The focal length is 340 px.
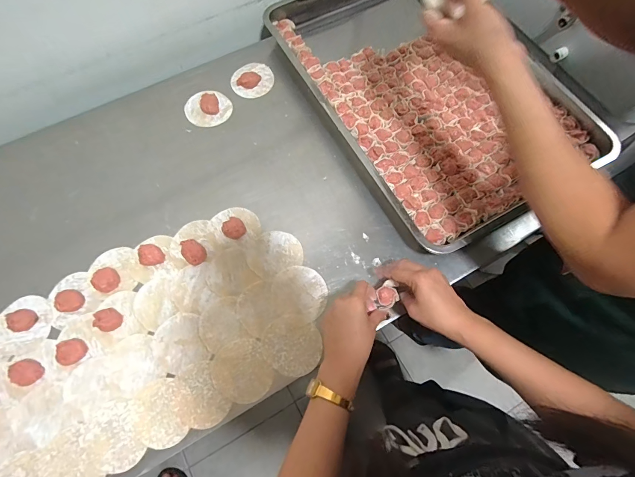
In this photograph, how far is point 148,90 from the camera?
698mm

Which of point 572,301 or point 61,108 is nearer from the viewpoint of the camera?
point 572,301

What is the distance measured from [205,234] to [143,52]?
0.41 m

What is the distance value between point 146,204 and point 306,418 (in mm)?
435

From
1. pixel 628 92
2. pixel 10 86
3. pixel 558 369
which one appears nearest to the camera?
pixel 558 369

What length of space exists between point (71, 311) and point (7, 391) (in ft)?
0.41

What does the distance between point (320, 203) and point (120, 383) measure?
1.290 feet

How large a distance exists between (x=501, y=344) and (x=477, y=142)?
0.35m

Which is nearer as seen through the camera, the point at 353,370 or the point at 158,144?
the point at 353,370

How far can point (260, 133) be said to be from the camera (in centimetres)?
61.9

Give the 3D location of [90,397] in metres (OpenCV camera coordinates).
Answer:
(-0.310, 0.216, 0.462)

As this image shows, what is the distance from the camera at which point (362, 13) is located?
84.2cm

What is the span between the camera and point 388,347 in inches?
47.96

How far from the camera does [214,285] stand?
1.707ft

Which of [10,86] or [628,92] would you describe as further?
[628,92]

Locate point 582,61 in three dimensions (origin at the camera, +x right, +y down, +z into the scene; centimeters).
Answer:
(54.5, -36.3, 70.0)

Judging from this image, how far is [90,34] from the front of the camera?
23.87 inches

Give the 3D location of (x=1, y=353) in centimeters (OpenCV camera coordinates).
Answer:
(-44.9, 16.3, 48.2)

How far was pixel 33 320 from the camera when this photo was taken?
497mm

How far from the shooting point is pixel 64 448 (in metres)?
0.44

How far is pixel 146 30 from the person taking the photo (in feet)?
2.12

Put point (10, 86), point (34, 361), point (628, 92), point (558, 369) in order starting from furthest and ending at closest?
point (628, 92)
point (10, 86)
point (34, 361)
point (558, 369)

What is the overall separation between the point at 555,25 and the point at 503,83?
52.8 cm
